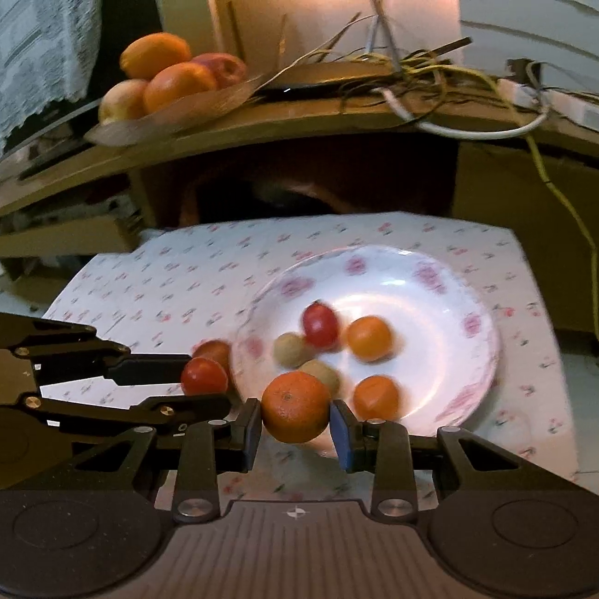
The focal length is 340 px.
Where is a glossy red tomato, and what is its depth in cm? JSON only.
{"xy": [204, 375], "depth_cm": 18.1}
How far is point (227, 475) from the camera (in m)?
0.20
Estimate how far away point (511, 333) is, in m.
0.23
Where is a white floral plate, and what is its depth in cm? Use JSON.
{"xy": [442, 365], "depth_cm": 21.7}
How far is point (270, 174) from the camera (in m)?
0.41
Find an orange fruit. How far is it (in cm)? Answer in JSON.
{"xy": [296, 400], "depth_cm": 13.3}
